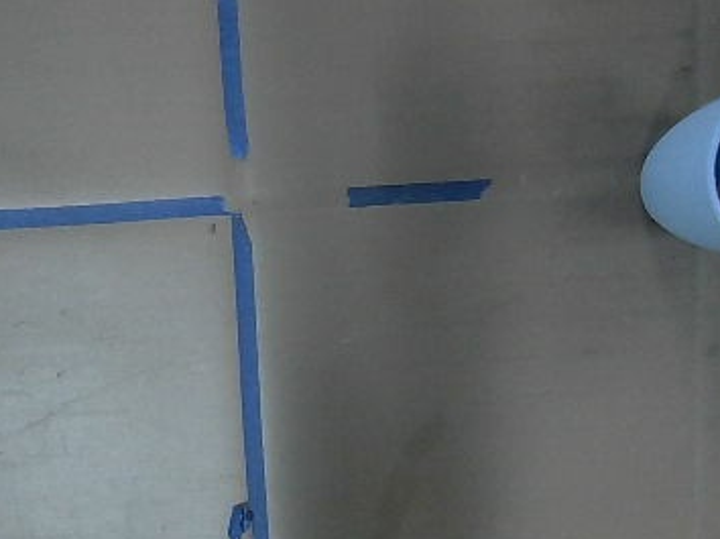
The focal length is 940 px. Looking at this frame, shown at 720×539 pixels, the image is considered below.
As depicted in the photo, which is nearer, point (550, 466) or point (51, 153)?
point (51, 153)

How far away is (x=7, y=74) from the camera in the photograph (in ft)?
1.549

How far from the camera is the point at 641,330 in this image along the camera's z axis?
0.512 m

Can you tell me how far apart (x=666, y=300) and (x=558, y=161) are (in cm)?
9.3

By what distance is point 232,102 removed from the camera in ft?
1.589

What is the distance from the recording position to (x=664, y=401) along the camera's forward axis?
1.690ft

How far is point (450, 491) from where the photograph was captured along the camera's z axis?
1.661 feet

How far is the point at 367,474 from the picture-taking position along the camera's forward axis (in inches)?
19.73

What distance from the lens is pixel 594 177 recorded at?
505mm

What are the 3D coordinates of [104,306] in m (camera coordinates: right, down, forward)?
(-0.133, 0.019, 0.483)

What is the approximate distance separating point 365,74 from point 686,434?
25.5 centimetres

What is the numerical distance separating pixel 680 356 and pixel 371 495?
7.03 inches

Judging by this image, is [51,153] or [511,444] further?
[511,444]

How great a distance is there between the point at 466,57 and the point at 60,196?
21.9cm

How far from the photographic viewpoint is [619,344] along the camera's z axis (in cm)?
51.1

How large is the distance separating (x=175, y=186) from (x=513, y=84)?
0.588 ft

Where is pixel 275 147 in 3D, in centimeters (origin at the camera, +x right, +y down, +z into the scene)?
(-4.4, -6.2, 48.8)

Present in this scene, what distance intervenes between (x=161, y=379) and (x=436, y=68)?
0.700 feet

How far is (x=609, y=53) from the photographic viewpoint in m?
0.502

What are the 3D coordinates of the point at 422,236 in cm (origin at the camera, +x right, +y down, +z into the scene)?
(3.2, -1.7, 49.8)
